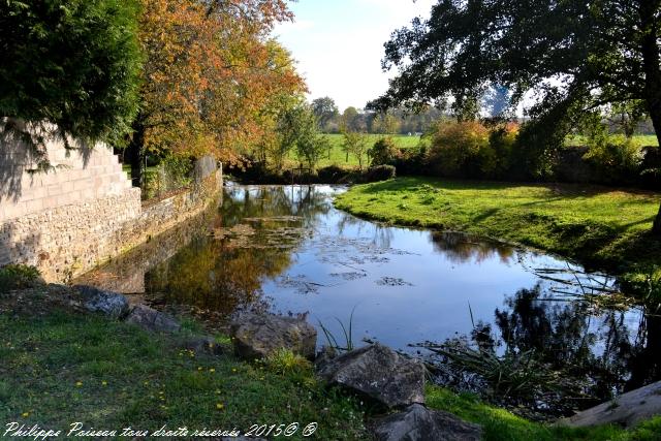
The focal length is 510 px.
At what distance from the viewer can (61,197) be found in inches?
504

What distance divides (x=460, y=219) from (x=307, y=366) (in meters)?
17.1

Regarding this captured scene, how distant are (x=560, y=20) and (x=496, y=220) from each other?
10782mm

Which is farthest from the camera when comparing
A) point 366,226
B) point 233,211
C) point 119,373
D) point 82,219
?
point 233,211

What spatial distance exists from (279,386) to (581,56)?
10.3 meters

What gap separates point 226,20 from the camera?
811 inches

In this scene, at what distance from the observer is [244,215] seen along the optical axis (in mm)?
25859

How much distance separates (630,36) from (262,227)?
14.9 metres

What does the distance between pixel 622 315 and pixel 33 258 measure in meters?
13.1

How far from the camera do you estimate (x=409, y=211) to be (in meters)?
24.8

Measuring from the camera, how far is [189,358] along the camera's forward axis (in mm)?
6355

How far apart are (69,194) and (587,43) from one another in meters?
13.1

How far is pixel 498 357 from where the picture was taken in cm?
908

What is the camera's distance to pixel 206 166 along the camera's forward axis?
2934 centimetres

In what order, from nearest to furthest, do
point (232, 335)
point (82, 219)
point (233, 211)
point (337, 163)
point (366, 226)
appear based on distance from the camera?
point (232, 335), point (82, 219), point (366, 226), point (233, 211), point (337, 163)

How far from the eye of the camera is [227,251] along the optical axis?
690 inches

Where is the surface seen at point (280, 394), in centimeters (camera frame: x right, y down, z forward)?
(-52, 181, 535)

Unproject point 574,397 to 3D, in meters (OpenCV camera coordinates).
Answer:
(3.73, 2.70, 7.82)

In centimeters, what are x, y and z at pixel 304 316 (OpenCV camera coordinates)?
(-57, 208, 1108)

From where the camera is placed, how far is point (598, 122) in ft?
57.4

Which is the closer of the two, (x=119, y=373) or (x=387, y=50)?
(x=119, y=373)

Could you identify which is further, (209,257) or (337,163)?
(337,163)
